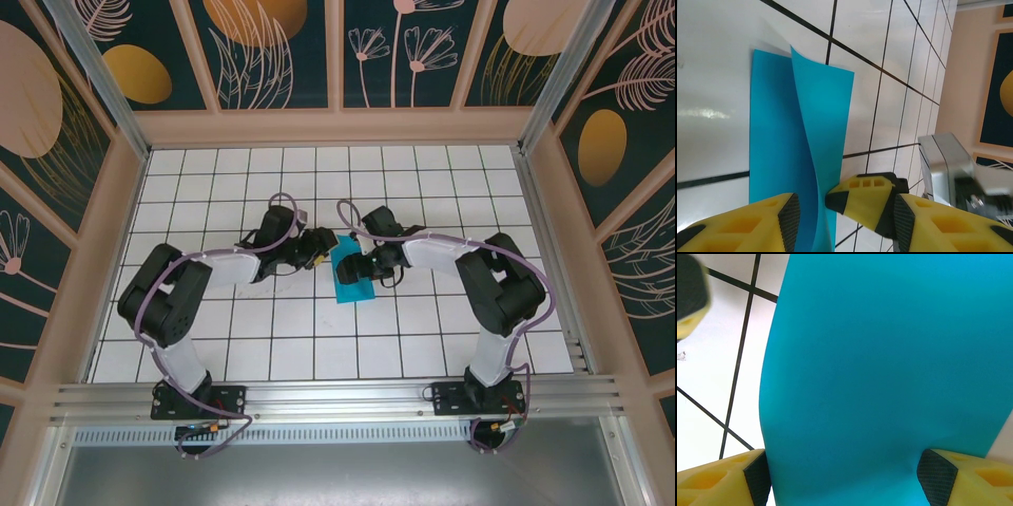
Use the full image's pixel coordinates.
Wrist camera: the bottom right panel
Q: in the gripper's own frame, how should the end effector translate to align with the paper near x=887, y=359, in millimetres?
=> right 16, up 42
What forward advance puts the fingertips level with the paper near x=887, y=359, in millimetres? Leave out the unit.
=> 16
